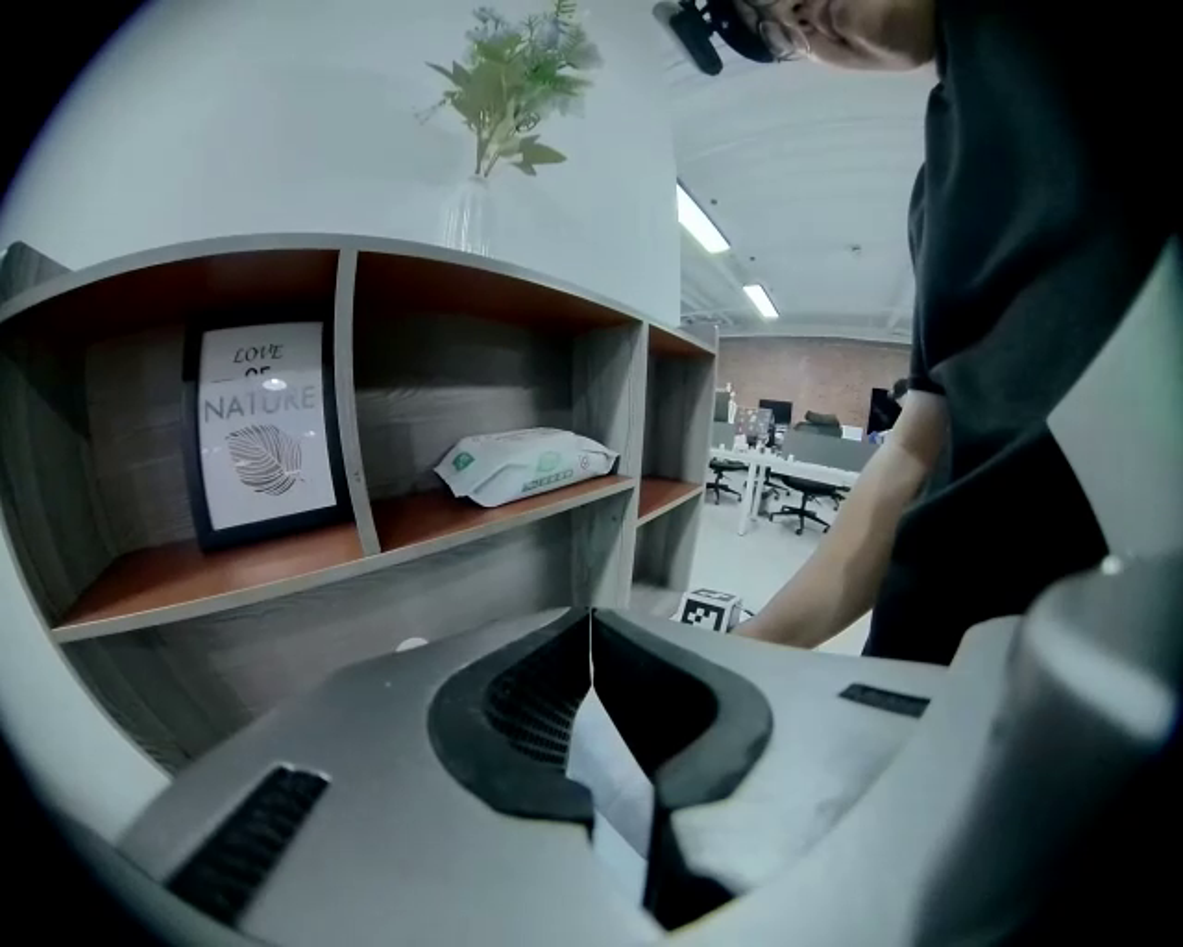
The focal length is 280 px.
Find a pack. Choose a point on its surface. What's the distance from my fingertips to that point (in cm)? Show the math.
Where the fingertips would meet: at (610, 601), depth: about 11.0 cm
Pack: at (525, 463), depth: about 27.0 cm
Ahead = object depth - fingertip depth = 27.0 - 11.0 = 16.0 cm
Right of the fingertips: about -7.2 cm
Down from the fingertips: about -6.3 cm
Straight-line distance = sqrt(ahead^2 + right^2 + down^2) = sqrt(16.0^2 + (-7.2)^2 + (-6.3)^2) = 18.6 cm
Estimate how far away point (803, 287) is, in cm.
284.5
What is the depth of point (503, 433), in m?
0.347
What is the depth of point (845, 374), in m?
3.449
